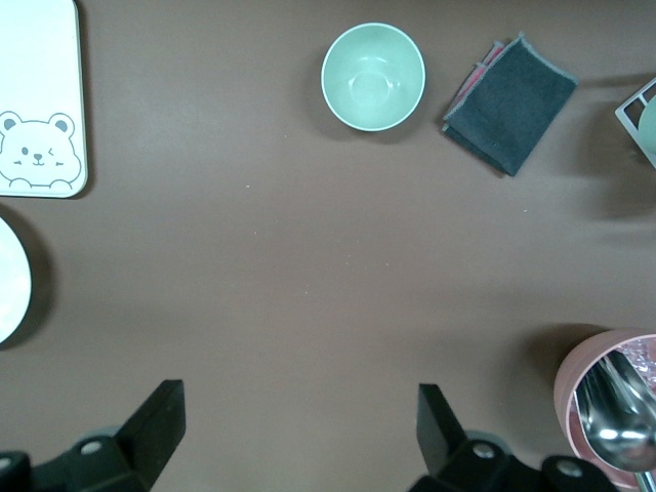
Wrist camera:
### To line the hand up with the bowl seen at (x=372, y=71), how far left or right, and how far up or down?
Right: 6.6 cm; up: 23.9 cm.

### For this image, determine the depth of the bowl seen at (x=372, y=71).
49.1 cm.

